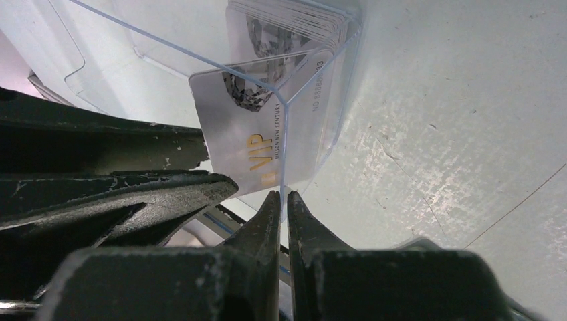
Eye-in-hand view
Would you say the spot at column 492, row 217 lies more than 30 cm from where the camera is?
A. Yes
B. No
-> B.
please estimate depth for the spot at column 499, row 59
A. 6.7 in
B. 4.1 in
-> B.
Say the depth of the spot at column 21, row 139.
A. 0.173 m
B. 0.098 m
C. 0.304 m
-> B.
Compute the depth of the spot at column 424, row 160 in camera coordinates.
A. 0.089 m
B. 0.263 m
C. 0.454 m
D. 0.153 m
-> D.
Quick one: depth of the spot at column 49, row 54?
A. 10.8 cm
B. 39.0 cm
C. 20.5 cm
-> B.
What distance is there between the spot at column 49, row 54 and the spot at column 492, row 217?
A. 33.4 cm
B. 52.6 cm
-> B.
